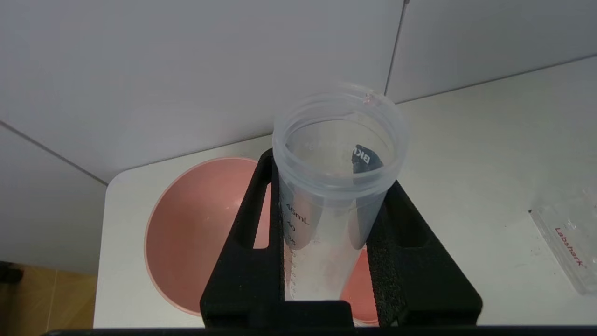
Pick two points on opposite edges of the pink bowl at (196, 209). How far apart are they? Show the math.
True size ≈ 13.5 cm
Opposite edges: (163, 297), (215, 159)
Size in the image = √((215 − 163)² + (297 − 159)²) = 147 px
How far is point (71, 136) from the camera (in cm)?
32.4
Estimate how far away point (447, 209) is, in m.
0.343
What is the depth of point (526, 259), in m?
0.310
